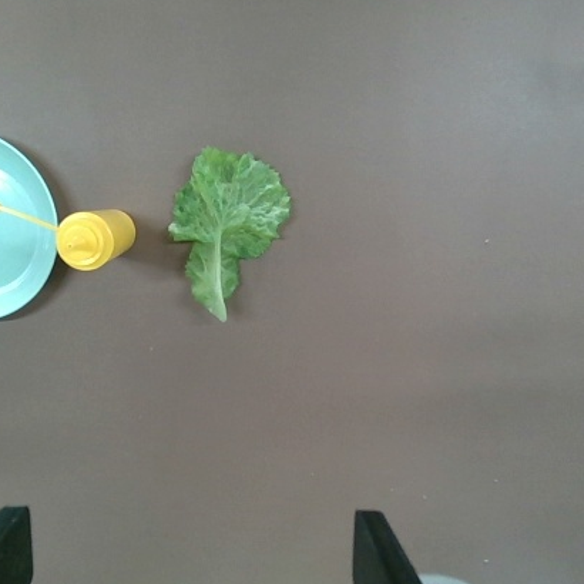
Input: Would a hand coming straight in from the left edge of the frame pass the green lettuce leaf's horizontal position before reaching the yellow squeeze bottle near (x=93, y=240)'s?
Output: No.
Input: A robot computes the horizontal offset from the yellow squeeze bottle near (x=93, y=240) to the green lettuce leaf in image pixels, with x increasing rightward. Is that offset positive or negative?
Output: Positive.
